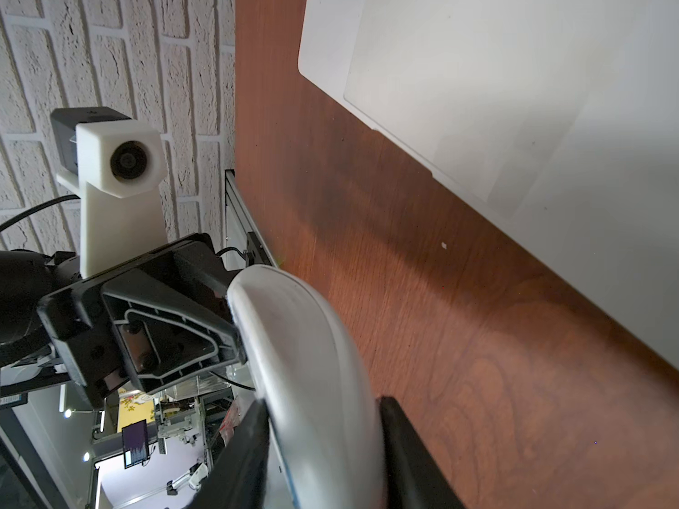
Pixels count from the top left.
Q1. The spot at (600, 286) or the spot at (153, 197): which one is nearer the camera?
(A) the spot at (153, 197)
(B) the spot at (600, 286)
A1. (B)

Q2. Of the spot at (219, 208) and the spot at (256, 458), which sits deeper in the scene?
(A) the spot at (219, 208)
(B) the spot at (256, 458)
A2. (A)

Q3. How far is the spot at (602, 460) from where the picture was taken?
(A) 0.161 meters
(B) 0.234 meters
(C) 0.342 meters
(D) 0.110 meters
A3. (D)

